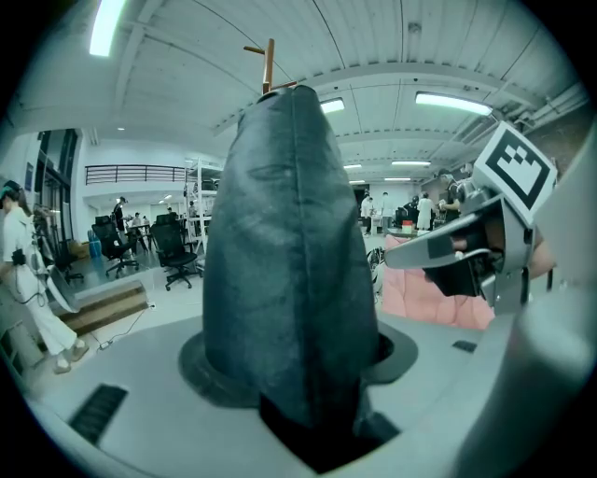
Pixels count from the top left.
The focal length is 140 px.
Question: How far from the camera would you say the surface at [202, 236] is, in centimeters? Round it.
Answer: 184 cm, roughly.

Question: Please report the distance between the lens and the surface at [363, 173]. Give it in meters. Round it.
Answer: It's roughly 4.14 m from the lens.

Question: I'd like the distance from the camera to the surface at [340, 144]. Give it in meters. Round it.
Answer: Roughly 2.94 m.

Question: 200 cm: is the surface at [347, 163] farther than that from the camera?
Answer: yes

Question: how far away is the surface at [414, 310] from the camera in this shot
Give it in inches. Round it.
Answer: That's 23 in.

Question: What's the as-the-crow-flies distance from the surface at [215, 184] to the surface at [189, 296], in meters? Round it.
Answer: About 1.76 m apart.

